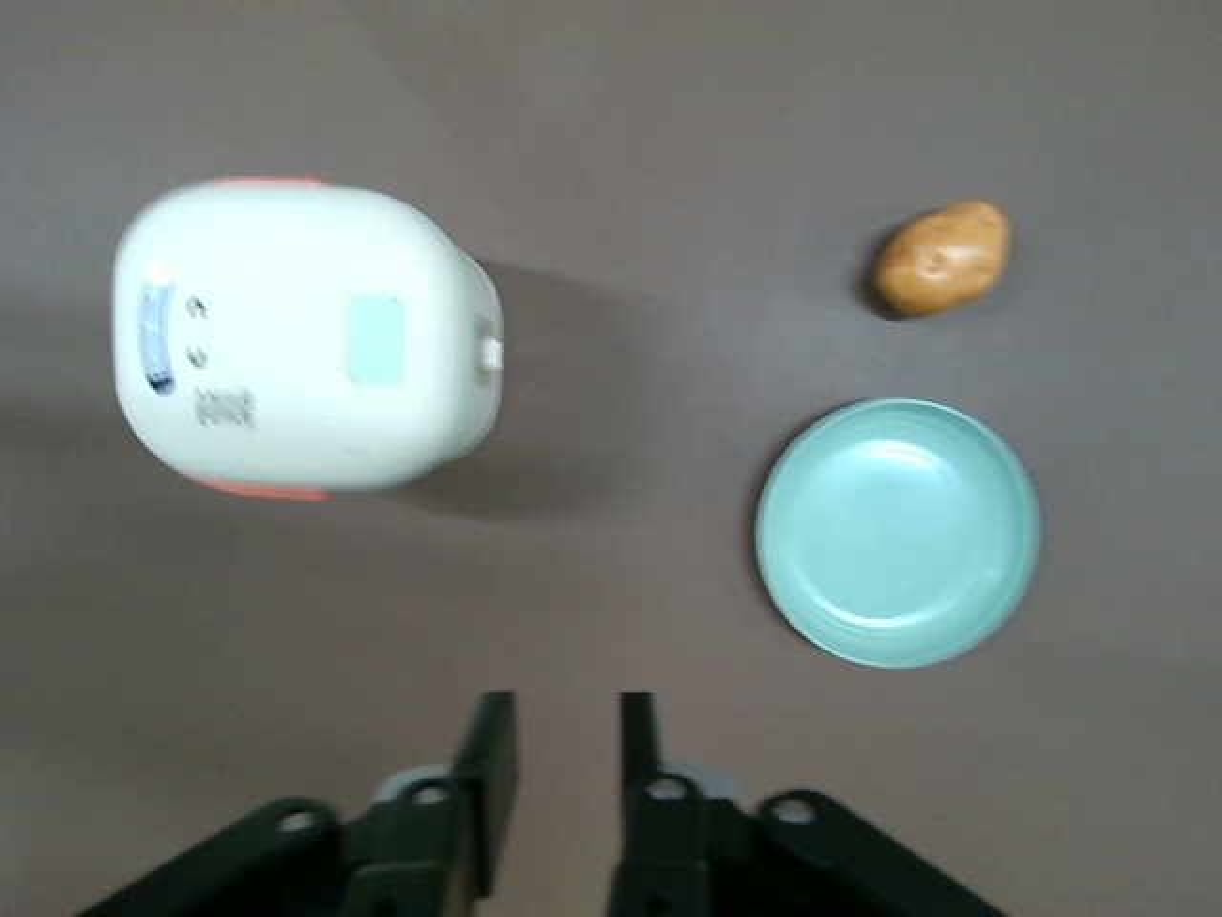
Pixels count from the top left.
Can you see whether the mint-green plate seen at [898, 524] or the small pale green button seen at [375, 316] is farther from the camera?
That's the mint-green plate.
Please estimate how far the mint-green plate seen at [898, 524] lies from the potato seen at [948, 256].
Straight line: 19.3 centimetres.
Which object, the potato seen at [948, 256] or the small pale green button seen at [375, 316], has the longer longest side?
The potato, in real size.
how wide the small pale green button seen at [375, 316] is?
Around 2.7 centimetres across.
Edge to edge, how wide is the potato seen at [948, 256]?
6.4 centimetres, roughly.
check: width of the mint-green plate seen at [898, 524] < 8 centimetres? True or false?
false
